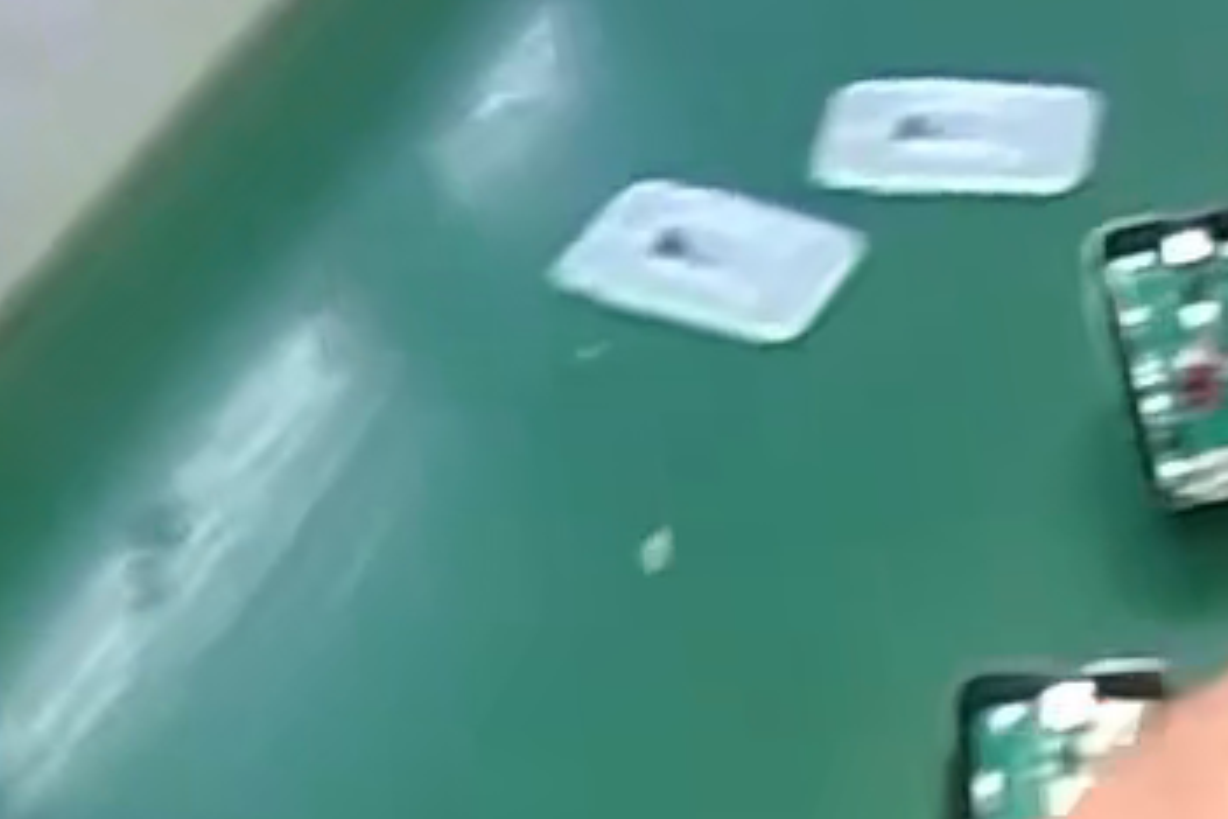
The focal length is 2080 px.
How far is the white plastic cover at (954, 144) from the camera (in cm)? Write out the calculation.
Endpoints: (814, 137), (1100, 137)
Actual size ≈ 7.4 cm
Size in pixels = 1100 − 814 = 286 px
Distance from the camera = focal length × actual size ÷ size in pixels = 2080 × 7.4 ÷ 286 = 53.8 cm
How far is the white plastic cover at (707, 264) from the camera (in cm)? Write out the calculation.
Endpoints: (581, 228), (838, 294)
Actual size ≈ 6.5 cm
Size in pixels = √((838 − 581)² + (294 − 228)²) = 265 px
Distance from the camera = focal length × actual size ÷ size in pixels = 2080 × 6.5 ÷ 265 = 51.0 cm
